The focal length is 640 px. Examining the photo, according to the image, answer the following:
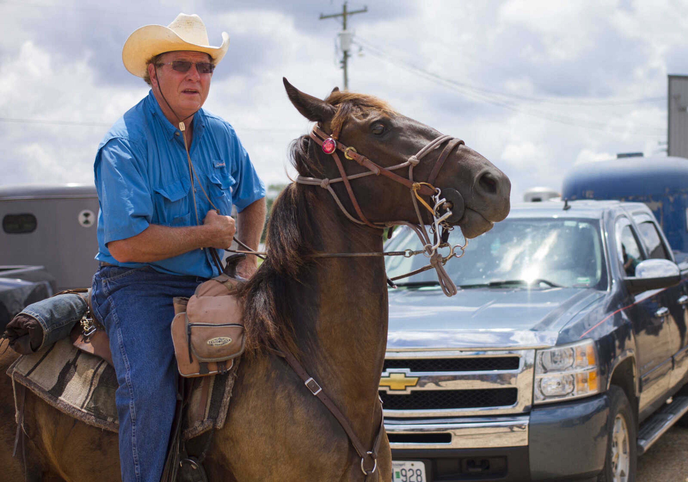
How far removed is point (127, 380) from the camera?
8.40ft

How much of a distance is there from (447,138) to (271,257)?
0.89 m

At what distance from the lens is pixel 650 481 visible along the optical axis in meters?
5.29

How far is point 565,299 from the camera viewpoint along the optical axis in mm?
4773

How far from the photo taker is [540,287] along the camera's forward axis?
5.16m

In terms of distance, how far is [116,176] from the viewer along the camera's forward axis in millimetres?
2580

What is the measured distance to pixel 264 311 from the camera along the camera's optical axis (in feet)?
8.70

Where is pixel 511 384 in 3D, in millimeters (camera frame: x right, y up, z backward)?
(1068, -917, -4062)

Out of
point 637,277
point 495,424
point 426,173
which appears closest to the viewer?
point 426,173

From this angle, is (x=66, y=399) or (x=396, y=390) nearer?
(x=66, y=399)

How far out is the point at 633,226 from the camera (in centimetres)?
604

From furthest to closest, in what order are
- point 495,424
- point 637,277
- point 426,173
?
point 637,277 > point 495,424 > point 426,173

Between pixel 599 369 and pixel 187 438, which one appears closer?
pixel 187 438

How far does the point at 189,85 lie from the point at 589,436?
3.10m

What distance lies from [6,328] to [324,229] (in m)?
1.43

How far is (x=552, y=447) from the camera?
386 cm

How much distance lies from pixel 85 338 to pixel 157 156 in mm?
882

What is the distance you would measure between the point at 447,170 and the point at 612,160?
10.2 m

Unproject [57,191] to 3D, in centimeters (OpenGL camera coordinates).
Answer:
(-376, 64, -836)

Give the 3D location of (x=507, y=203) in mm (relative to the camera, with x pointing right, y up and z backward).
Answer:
(616, 143, -2406)

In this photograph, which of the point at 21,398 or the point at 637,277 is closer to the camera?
the point at 21,398

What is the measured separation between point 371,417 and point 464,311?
6.98 feet

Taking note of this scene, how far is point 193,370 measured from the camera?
2543 mm
